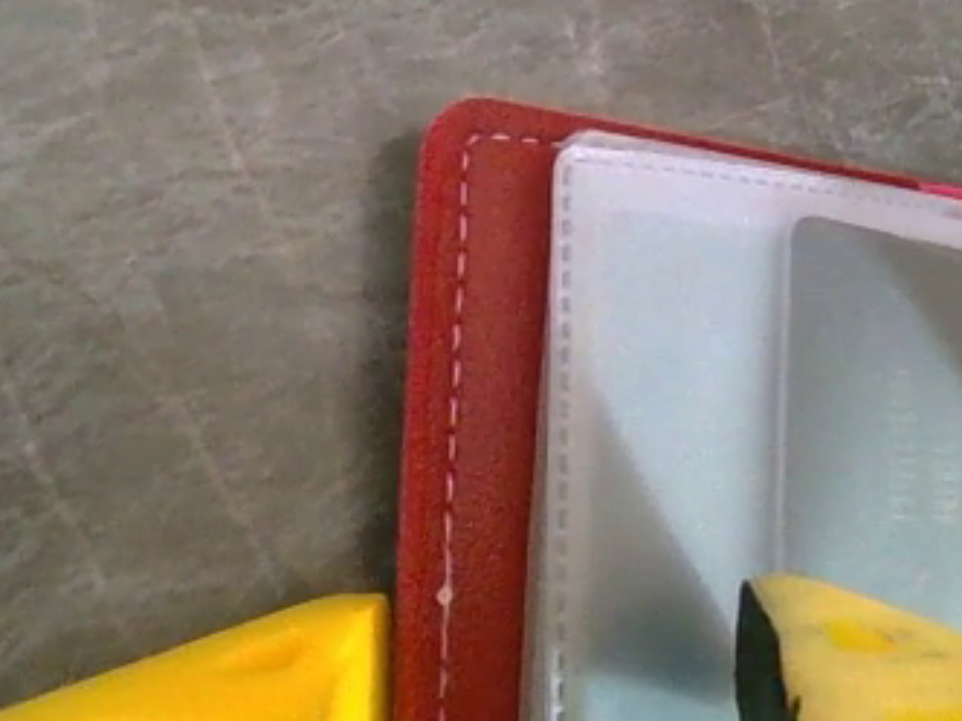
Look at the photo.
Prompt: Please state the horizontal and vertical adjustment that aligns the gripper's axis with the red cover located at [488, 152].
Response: left 0.9 centimetres and up 3.4 centimetres

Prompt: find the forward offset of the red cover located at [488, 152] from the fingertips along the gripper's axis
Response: approx. 2.3 centimetres

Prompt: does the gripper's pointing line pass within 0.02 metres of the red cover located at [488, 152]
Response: no

